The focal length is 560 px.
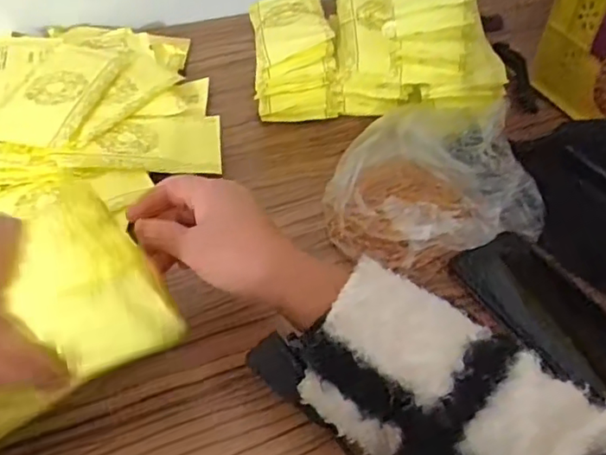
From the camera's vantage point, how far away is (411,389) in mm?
320

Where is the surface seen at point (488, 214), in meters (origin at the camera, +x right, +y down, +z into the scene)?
(0.157, -0.011, 0.478)

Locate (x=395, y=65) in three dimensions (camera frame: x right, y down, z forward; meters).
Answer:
(0.096, -0.168, 0.586)

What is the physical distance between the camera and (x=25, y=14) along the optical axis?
129.1 cm

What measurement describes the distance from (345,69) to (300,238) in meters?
0.209

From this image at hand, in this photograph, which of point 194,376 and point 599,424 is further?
point 194,376

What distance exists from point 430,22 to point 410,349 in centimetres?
34.4

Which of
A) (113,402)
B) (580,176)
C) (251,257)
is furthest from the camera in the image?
(580,176)

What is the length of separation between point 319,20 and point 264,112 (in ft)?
0.386

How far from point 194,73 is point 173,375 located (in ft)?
1.408

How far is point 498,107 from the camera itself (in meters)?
0.557

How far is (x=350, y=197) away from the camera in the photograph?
51.2 centimetres

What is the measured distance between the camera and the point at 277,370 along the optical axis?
0.372 meters

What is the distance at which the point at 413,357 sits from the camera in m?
0.325

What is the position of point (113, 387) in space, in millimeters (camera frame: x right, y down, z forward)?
(-134, 114, 399)

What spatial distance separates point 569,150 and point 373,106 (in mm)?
211

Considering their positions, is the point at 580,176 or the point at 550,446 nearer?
the point at 550,446

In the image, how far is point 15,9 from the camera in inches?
50.12

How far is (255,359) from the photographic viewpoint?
1.240 ft

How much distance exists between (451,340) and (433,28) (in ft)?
1.084

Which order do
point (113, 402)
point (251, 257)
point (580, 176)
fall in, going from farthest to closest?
point (580, 176) → point (113, 402) → point (251, 257)

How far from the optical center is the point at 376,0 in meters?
0.643
